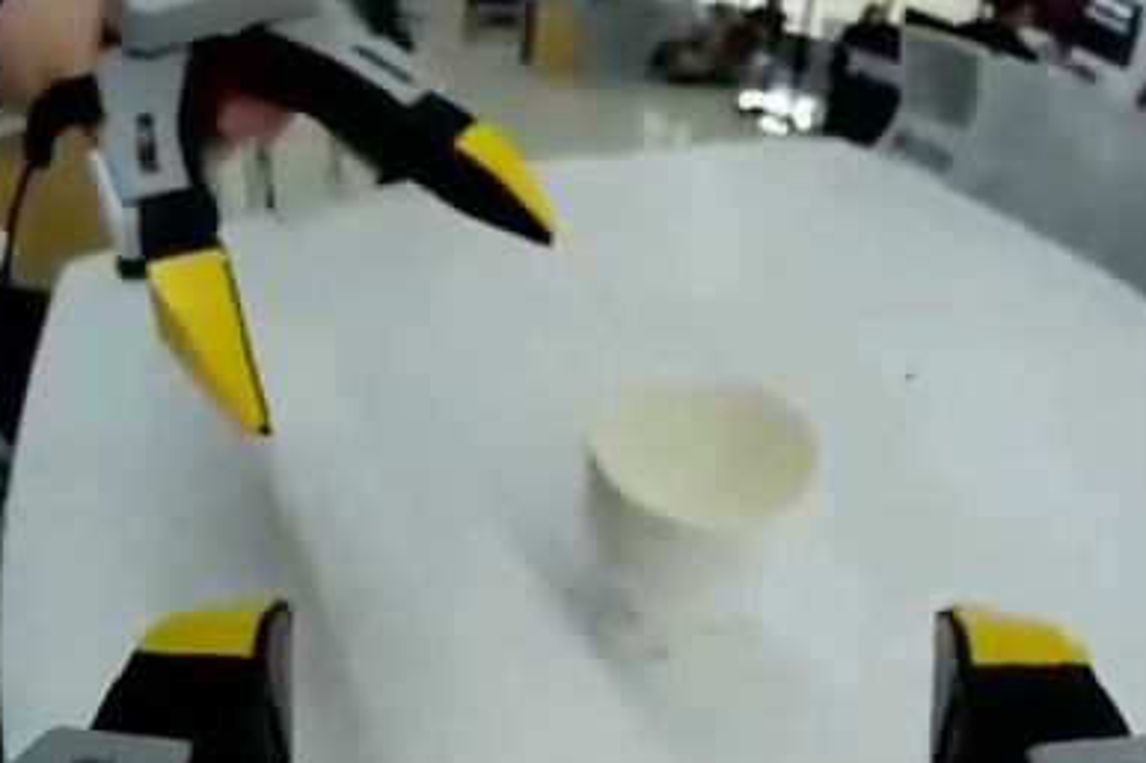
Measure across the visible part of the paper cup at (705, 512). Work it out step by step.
Real size ≈ 6.0 cm
Endpoints: (589, 512), (785, 512)
Size in pixels = 785 − 589 = 196 px
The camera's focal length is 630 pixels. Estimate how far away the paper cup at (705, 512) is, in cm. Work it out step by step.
Depth = focal length × real size / size in pixels = 630 × 6.0 / 196 = 19.3 cm
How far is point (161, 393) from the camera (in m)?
0.331
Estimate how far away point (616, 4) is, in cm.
452.7
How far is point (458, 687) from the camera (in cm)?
21.5
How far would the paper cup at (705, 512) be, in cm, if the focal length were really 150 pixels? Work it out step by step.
Depth = focal length × real size / size in pixels = 150 × 6.0 / 196 = 4.6 cm
